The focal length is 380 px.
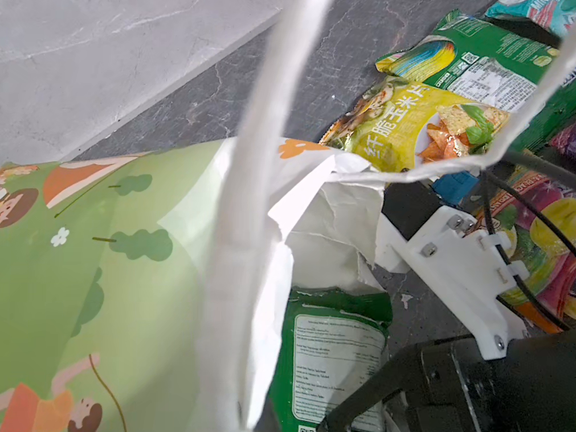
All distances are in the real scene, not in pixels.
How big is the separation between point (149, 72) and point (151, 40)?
0.04 metres

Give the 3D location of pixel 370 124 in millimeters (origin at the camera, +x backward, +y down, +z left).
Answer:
(-348, -77, -71)

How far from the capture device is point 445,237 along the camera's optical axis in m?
0.20

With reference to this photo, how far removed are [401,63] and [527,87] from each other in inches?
4.57

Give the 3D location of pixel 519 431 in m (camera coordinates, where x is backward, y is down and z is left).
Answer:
(-0.160, 0.077, -0.088)

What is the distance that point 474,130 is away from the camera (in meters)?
0.33

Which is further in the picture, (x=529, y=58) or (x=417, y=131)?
(x=529, y=58)

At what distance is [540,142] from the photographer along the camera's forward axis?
36.9 cm

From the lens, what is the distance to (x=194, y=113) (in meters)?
0.44

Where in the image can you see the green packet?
[336, 357]

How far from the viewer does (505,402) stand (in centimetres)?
16.5

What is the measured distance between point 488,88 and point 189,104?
0.31 meters

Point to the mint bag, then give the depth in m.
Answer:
(575,6), 0.428 m

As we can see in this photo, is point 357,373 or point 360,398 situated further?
point 357,373

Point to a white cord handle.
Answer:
(233, 297)

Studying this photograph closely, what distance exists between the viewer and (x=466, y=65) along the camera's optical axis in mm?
395

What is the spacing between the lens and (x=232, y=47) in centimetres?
50.6

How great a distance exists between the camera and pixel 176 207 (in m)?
0.14

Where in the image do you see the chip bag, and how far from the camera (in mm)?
[410,131], 331 mm

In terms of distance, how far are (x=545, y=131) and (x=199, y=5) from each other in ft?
1.31

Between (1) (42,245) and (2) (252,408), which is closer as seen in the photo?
(2) (252,408)
